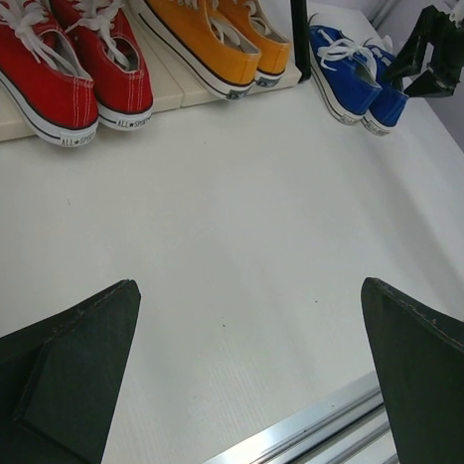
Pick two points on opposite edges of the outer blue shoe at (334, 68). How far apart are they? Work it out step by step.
Real size ≈ 10.1 cm
Edges: (314, 77), (371, 53)
Size in pixels = sqrt((371 - 314)^2 + (77 - 53)^2) = 62 px
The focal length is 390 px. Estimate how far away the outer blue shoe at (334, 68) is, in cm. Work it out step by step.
Distance = focal length * real size / size in pixels = 390 * 10.1 / 62 = 63.5 cm
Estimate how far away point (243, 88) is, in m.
0.504
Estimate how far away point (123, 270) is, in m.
0.380
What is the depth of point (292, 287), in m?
0.452
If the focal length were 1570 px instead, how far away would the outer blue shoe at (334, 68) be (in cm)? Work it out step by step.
Distance = focal length * real size / size in pixels = 1570 * 10.1 / 62 = 255.8 cm
